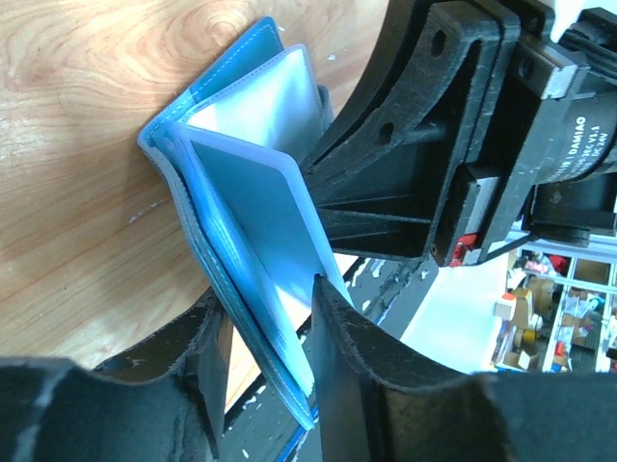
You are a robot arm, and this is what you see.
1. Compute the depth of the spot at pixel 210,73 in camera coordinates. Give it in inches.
6.3 inches
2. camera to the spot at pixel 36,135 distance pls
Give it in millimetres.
116 millimetres
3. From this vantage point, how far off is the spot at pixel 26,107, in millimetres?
113 millimetres
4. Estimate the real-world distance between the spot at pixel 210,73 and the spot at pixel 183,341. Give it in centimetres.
11.3 centimetres
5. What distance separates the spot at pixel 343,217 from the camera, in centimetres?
18.2 centimetres
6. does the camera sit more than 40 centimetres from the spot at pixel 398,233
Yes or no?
no
